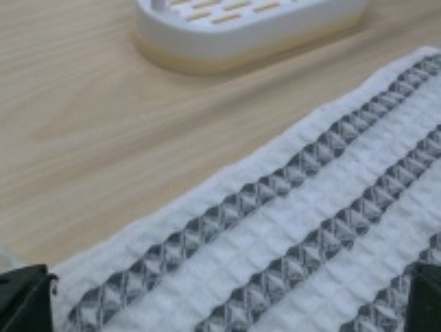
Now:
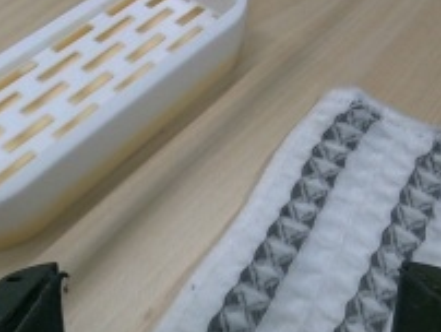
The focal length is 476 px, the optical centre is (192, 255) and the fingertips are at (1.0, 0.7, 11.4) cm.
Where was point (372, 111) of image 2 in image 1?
out of view
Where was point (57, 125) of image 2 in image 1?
[254, 6]
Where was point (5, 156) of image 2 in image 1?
[223, 12]
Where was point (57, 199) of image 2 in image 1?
[246, 48]
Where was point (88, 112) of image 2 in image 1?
[273, 6]
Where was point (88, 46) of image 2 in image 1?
out of view
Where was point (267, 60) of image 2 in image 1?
[377, 28]
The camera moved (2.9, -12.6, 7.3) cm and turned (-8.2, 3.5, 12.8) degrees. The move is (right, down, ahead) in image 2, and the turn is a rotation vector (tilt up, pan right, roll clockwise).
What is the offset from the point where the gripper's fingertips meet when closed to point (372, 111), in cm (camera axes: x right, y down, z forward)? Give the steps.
Match in image 1: out of view, so can't triangulate
Depth ≈ 19.5 cm
Right of the camera = (x - centre x) × depth / focal length = (372 - 192) × 19.5 / 476 = 7.4 cm
Down from the camera = (y - centre y) × depth / focal length = (111 - 255) × 19.5 / 476 = -5.9 cm
From the fingertips = (right, down, depth) - fingertips = (7.4, -5.9, 19.5) - (1.0, 0.7, 11.4) = (6.4, -6.6, 8.1) cm
Between the fingers? no
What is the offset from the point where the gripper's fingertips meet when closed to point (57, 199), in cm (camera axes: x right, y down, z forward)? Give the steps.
Match in image 1: (246, 48)
Lens distortion: small
Without the rotation = (246, 48) rotated by (8.2, -3.5, -12.8) degrees = (161, -42)
Parallax in y = -42 - 199 = -241 px
Pixels from centre = -42 - 255 = -297 px
Depth = (focal length × move down - pixels from centre × move ahead) / parallax = (476 × (-12.6) - (-297) × 7.3) / (-241) = (-5997.6 - (-2168.1)) / (-241) = -3829.5 / (-241) = 15.9 cm
Right of the camera = (x - centre x) × depth / focal length = (57 - 192) × 15.9 / 476 = -4.5 cm
Down from the camera = (y - centre y) × depth / focal length = (199 - 255) × 15.9 / 476 = -1.9 cm
From the fingertips = (right, down, depth) - fingertips = (-4.5, -1.9, 15.9) - (1.0, 0.7, 11.4) = (-5.5, -2.6, 4.5) cm
Between the fingers? no
